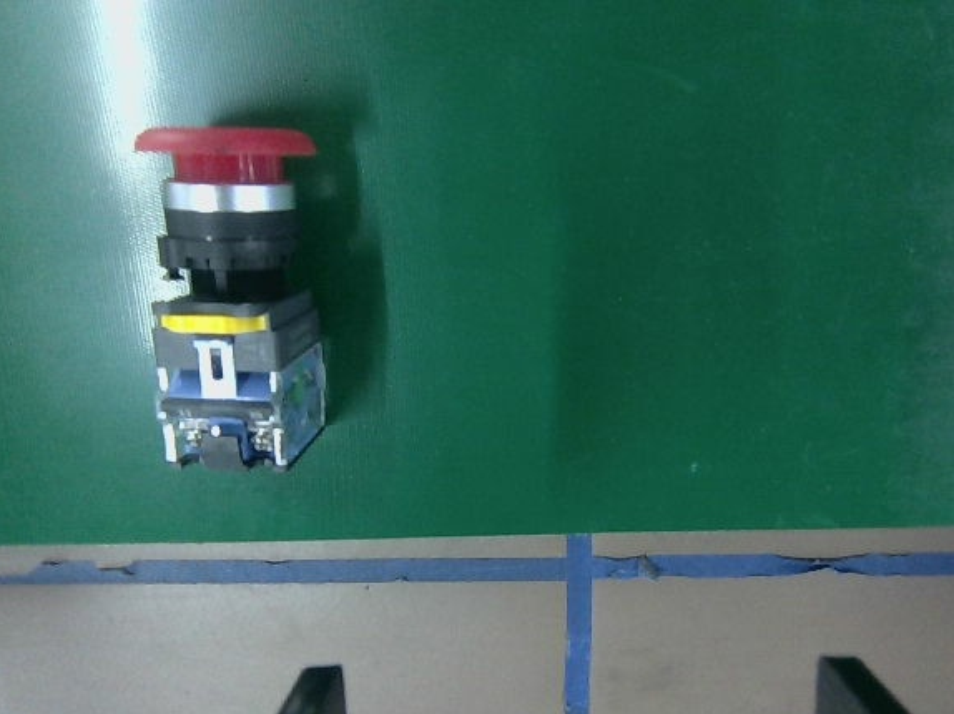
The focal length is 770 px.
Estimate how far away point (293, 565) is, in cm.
30.3
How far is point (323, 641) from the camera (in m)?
0.31
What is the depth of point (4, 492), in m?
0.22
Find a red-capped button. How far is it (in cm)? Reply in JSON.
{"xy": [221, 156], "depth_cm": 17.0}
